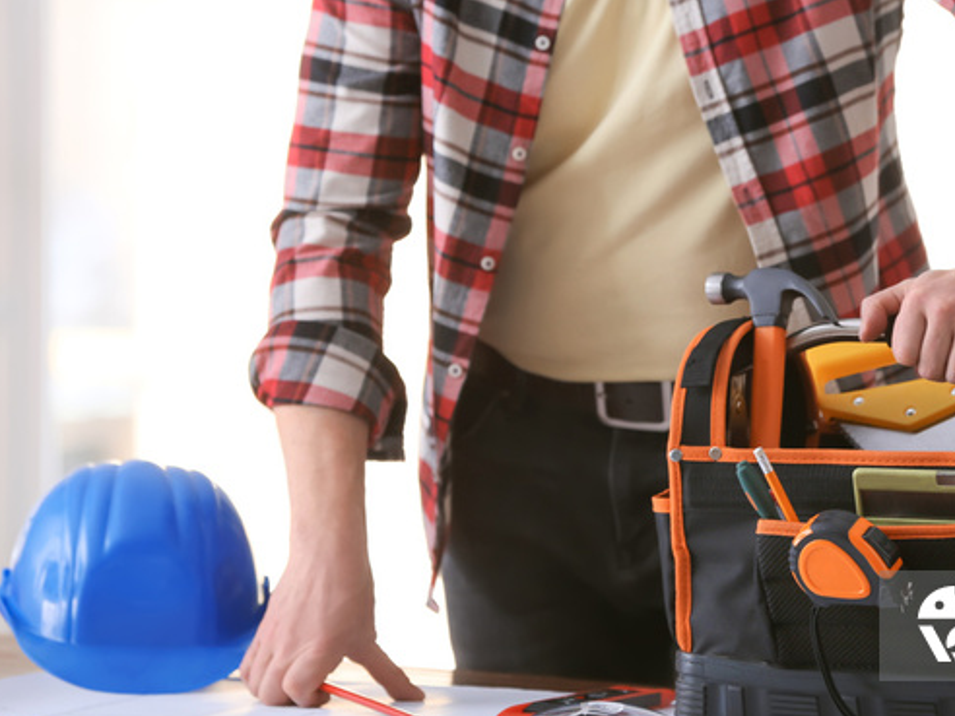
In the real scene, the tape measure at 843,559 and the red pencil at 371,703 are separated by 2 ft, point to point.
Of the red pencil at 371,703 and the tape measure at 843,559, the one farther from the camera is the red pencil.
